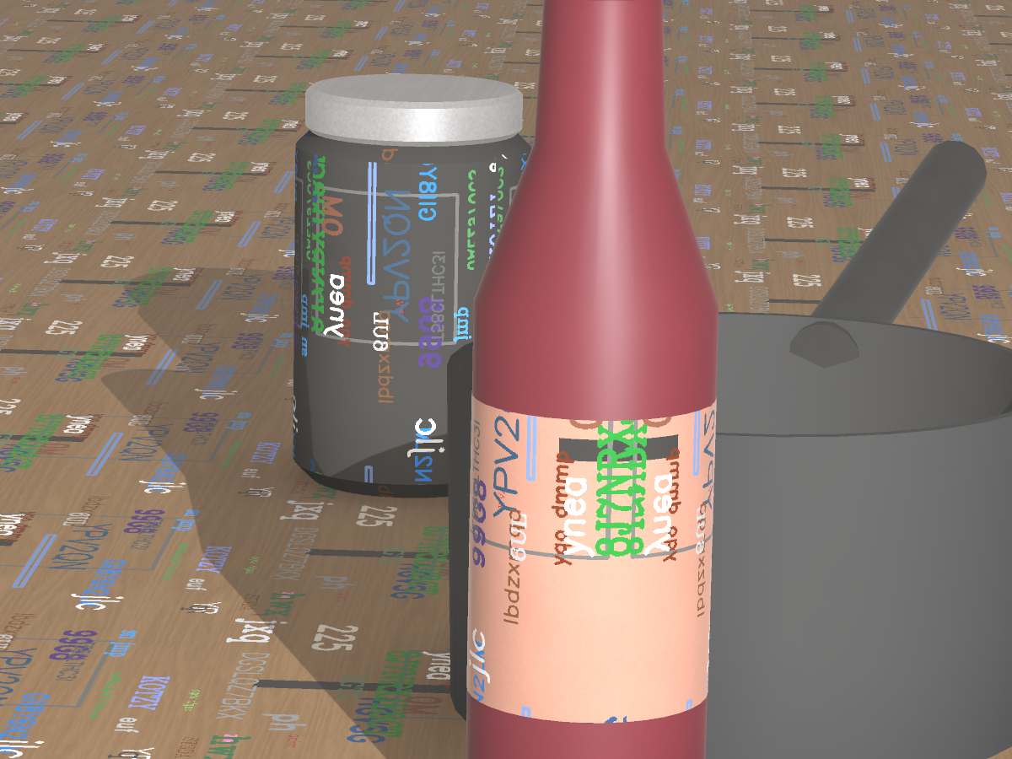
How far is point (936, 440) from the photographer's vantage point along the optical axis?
107.2 cm

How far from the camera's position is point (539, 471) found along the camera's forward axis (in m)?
0.988

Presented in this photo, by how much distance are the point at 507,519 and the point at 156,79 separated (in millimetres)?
1439

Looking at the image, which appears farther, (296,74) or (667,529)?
(296,74)

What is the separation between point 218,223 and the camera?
192.2 cm

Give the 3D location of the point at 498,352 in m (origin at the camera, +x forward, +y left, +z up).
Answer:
(0.990, 0.002, 0.007)

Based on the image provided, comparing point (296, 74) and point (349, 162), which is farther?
point (296, 74)

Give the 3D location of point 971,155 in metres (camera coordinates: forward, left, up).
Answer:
(1.360, -0.154, 0.074)

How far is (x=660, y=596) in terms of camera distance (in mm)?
996

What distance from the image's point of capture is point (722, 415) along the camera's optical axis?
4.030 ft

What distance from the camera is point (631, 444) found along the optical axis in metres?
0.984

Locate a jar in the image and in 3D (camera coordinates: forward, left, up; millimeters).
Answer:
(392, 267), at (1371, 38, 37)

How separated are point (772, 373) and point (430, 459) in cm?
19.3

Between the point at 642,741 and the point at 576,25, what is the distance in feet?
0.573

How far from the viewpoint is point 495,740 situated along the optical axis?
3.310ft

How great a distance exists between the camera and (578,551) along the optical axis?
989 mm

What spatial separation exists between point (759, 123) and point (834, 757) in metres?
1.218

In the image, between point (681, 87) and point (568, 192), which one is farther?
point (681, 87)
